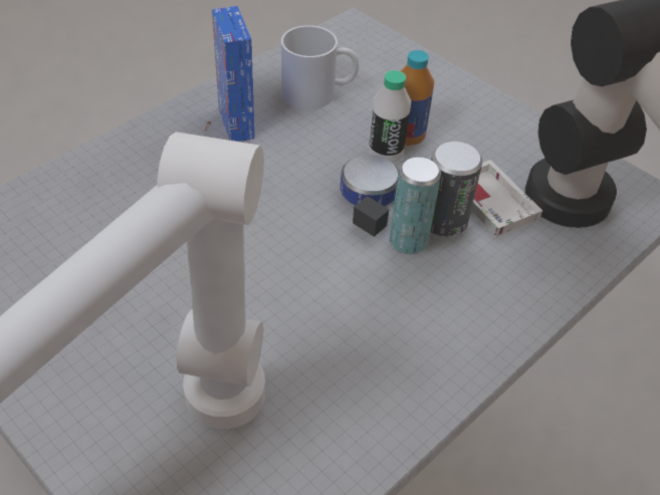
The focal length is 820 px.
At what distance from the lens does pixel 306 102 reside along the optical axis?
4.299 feet

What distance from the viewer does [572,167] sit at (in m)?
1.08

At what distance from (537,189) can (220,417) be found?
0.56 metres

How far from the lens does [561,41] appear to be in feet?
8.72

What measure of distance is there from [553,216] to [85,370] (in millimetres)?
659

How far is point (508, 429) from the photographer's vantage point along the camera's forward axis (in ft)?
5.51

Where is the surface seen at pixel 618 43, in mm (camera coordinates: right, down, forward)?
(328, -232, 941)

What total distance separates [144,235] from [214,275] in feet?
0.36

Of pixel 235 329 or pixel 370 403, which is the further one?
pixel 370 403

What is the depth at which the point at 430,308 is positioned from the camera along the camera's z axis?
105.2 centimetres

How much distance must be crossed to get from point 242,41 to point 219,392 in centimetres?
50.4

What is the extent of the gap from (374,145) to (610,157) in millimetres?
334

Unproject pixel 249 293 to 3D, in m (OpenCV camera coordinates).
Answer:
(-0.104, 0.060, 1.055)

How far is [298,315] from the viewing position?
103.4 centimetres

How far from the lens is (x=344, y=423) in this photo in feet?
3.06

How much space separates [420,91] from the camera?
1.20 metres

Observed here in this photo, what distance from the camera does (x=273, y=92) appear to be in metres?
1.35

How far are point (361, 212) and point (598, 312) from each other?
38.79 inches

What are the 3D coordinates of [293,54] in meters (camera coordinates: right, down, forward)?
(-0.055, -0.295, 1.251)

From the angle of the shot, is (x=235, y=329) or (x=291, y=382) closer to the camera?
(x=235, y=329)
